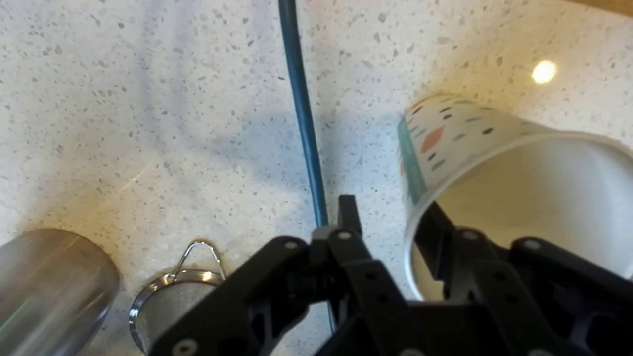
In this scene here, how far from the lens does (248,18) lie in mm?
197

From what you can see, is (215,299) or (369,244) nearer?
(215,299)

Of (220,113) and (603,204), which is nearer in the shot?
(603,204)

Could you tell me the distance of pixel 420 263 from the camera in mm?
152

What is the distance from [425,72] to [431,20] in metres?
0.028

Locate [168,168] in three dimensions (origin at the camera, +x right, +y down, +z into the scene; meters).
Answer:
(-0.097, -0.007, 0.233)

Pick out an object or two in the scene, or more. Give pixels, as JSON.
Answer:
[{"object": "cable", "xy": [304, 113]}]

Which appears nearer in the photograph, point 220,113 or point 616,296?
point 616,296

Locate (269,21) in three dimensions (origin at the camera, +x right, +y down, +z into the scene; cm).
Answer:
(-2.7, -8.6, 19.8)

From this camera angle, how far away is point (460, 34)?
0.672 ft

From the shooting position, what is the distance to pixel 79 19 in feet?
0.639

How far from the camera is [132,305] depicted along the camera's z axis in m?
0.274

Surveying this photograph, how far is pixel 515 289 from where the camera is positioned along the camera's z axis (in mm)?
92

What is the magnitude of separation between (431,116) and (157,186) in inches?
6.92

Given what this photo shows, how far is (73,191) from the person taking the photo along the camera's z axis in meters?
0.238

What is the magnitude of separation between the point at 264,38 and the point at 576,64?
183 millimetres

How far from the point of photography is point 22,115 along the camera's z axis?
0.216 meters

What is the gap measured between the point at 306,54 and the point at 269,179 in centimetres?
8.2
